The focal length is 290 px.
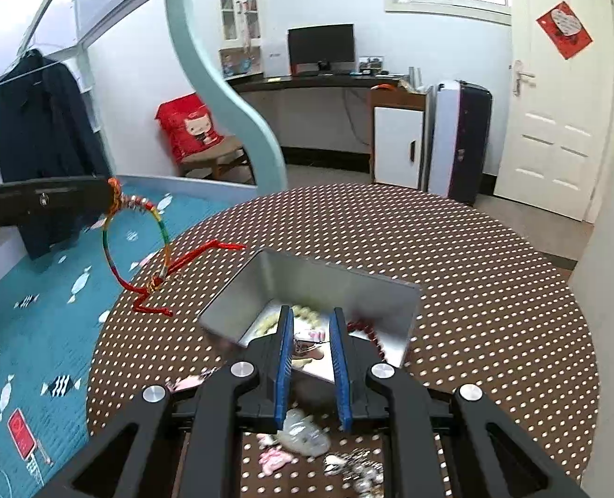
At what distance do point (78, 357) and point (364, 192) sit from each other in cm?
80.4

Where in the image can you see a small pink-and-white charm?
(307, 340)

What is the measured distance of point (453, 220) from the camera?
0.383 m

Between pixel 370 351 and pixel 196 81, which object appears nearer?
pixel 370 351

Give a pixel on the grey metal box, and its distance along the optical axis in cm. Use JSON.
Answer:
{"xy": [338, 277], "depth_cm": 23.6}

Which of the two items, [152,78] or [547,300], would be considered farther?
[152,78]

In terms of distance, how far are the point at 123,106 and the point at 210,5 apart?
91.7cm

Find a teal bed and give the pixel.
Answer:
[53,313]

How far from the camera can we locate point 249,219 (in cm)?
43.5

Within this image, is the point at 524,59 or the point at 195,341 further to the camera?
the point at 524,59

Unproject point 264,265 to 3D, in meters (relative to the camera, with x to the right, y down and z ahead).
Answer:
(-0.039, 0.016, 0.265)

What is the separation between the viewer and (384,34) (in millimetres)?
1556

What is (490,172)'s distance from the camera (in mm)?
1785

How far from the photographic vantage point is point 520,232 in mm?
1476

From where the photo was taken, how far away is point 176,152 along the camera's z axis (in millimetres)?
1676

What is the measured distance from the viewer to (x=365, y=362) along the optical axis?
85 millimetres

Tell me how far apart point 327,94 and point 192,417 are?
2365 millimetres

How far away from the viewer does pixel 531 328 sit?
22.2 cm

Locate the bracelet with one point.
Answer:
(135,238)

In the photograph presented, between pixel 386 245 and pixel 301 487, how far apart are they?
286 millimetres

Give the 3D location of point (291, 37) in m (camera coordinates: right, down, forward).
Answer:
(-0.122, -1.594, 1.750)
